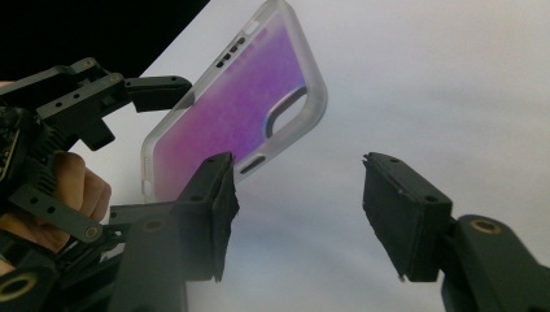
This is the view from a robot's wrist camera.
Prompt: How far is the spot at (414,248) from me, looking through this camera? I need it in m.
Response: 0.074 m

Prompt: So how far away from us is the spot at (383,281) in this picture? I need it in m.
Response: 0.171 m

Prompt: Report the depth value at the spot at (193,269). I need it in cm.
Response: 7.6 cm

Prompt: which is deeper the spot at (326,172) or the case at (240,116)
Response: the spot at (326,172)

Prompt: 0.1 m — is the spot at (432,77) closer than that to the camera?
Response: no

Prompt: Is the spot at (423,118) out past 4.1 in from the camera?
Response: yes

